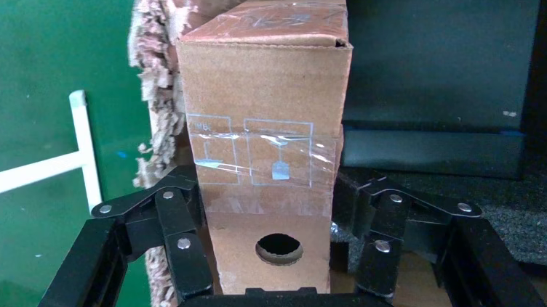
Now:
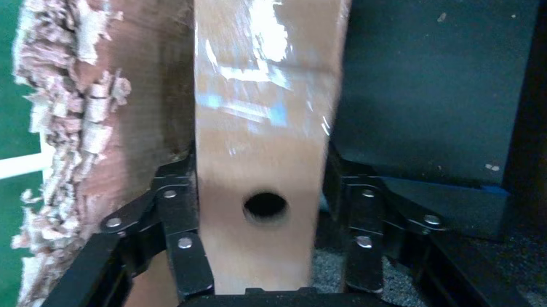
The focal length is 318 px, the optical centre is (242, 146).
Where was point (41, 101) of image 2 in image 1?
[148, 78]
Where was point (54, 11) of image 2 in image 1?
[154, 11]
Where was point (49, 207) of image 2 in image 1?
[157, 155]
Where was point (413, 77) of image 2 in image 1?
[429, 37]
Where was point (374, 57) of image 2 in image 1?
[391, 22]
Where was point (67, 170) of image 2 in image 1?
[169, 127]
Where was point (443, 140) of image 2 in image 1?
[460, 92]
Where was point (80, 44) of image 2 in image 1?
[170, 33]
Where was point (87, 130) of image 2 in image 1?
[177, 97]
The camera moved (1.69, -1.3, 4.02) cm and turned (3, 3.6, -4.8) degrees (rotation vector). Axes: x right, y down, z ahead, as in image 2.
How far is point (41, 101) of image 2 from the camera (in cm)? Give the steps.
Match in image 1: (148, 78)
Lens distortion: small
Corrected for the turn = (148, 78) rotated by (-3, -3.6, 4.8) degrees = (132, 86)
Disparity in x = 132 - 41 = 91 px
Pixels from centre = 132 - 242 = -110 px
Depth = (focal length · move right - pixels from centre · move ahead) / disparity = (318 · 1.69 - (-110) · 4.02) / 91 = (537.42 - (-442.2)) / 91 = 979.62 / 91 = 10.8 cm
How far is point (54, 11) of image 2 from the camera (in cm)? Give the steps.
Match in image 1: (154, 11)
Lens distortion: small
Corrected for the turn = (154, 11) rotated by (-3, -3.6, 4.8) degrees = (145, 20)
Disparity in x = 145 - 54 = 91 px
Pixels from centre = 145 - 242 = -97 px
Depth = (focal length · move right - pixels from centre · move ahead) / disparity = (318 · 1.69 - (-97) · 4.02) / 91 = (537.42 - (-389.94)) / 91 = 927.36 / 91 = 10.2 cm
